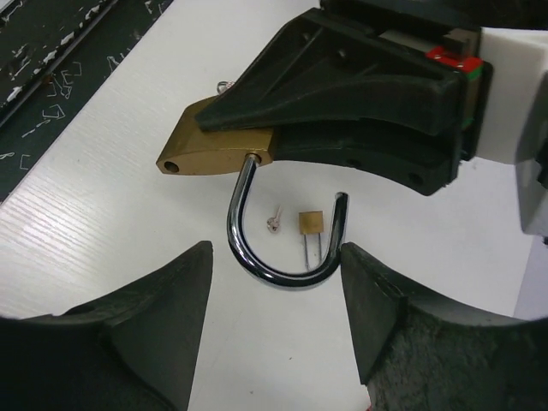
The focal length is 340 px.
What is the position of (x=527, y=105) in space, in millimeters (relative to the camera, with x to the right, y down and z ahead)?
(90, -37, 118)

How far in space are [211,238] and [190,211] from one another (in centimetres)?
3.6

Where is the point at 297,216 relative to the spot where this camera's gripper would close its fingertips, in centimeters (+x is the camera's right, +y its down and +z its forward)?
(2.5, -1.0, 25.2)

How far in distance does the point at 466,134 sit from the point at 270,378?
0.326m

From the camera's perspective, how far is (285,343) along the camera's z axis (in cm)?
38.0

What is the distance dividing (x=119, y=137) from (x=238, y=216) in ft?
0.780

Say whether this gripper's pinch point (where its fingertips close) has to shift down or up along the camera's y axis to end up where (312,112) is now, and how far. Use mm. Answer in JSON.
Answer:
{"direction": "up", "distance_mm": 63}

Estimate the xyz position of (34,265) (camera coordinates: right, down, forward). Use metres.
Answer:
(-0.207, 0.048, 0.283)

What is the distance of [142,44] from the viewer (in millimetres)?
337

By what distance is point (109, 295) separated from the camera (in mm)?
88

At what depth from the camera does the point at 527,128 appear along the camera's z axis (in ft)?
0.404

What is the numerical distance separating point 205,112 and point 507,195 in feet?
2.018

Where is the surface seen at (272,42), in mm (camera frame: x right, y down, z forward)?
(-2, -88, 175)

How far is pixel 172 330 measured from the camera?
97mm

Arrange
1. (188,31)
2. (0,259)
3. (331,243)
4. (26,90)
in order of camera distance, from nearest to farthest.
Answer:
(331,243)
(0,259)
(26,90)
(188,31)

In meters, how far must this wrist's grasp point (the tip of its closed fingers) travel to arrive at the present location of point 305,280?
0.020

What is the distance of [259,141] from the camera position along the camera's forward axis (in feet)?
0.541

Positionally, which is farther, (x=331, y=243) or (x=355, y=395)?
(x=355, y=395)

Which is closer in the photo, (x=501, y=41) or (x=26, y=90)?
(x=501, y=41)

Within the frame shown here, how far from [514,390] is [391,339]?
3.9 centimetres

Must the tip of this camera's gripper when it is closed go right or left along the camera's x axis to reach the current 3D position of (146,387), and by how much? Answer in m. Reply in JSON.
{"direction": "left", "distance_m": 0.030}

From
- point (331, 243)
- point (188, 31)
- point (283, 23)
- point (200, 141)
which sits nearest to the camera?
point (331, 243)

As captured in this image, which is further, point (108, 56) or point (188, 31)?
point (188, 31)

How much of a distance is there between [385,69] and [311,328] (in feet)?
1.073

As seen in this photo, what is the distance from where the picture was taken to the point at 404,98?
127 millimetres

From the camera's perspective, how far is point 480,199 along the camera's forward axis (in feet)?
1.840

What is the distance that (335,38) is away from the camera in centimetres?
15.4
